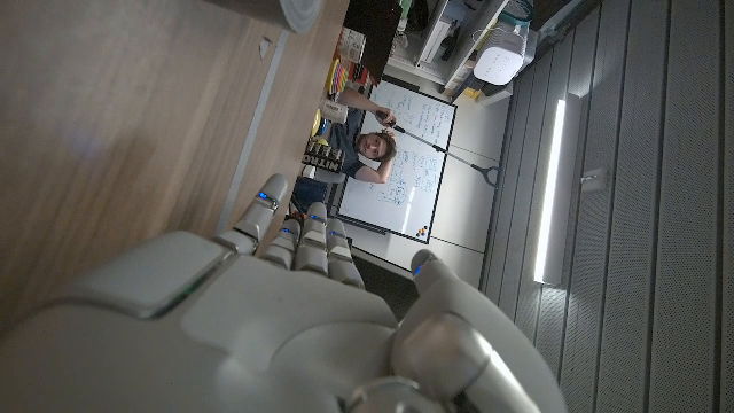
[request] Is it point x=586, y=103 or point x=173, y=173 that's farther from the camera? Answer in a sentence.
[reply] Of point x=586, y=103 and point x=173, y=173, the one farther from the camera is point x=586, y=103.
[request] what is distance of point x=478, y=171 to the camera
Answer in a sentence.
[reply] The camera is separated from point x=478, y=171 by 8.3 feet.
[request] In terms of distance from the camera, does point x=585, y=270 exceed point x=582, y=41? True or false?
[reply] False.
[request] What's the z-distance of point x=430, y=147 from the camera? Answer in a sentence.
[reply] Along the camera's viewing axis, point x=430, y=147 is 7.3 feet out.
[request] How far does the camera sit from point x=450, y=121? Answer in a sentence.
[reply] Point x=450, y=121 lies at roughly 7.3 feet from the camera.
[request] How far do you reckon point x=585, y=270 is from point x=430, y=147? Answer in a sentence.
[reply] As the crow flies, point x=585, y=270 to point x=430, y=147 is 4.3 feet.
